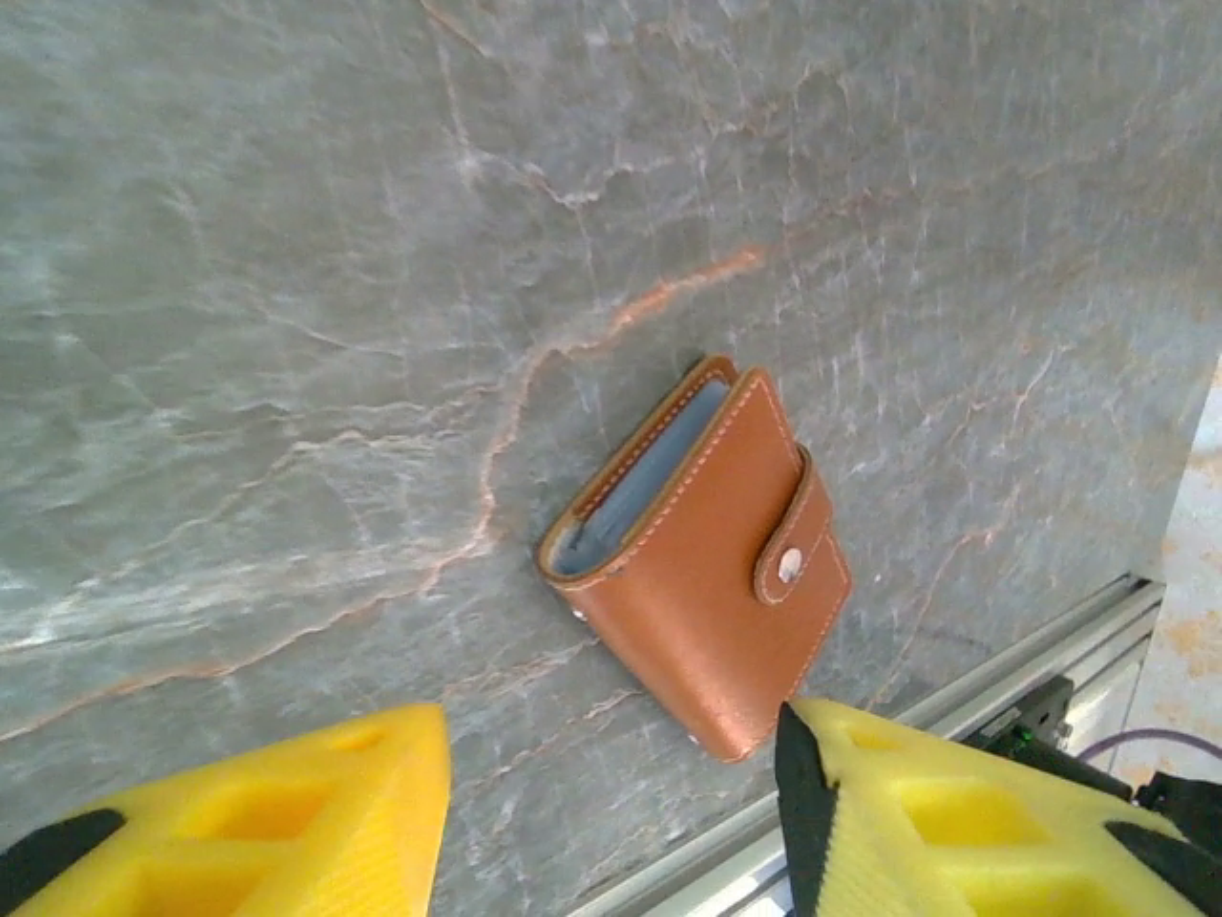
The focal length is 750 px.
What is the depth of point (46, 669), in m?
0.121
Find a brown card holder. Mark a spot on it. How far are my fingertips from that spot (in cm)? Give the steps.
Where the fingertips would meet: at (611, 738), depth ≈ 9.4 cm
Brown card holder: at (697, 553), depth ≈ 18.0 cm
Forward = object depth − fingertip depth = 18.0 − 9.4 = 8.6 cm
Right of the fingertips ≈ 2.2 cm
Down from the fingertips ≈ -1.3 cm
Straight-line distance = √(forward² + right² + down²) = √(8.6² + 2.2² + (-1.3)²) = 9.0 cm
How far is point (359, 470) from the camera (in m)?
0.145
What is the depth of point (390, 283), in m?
0.139
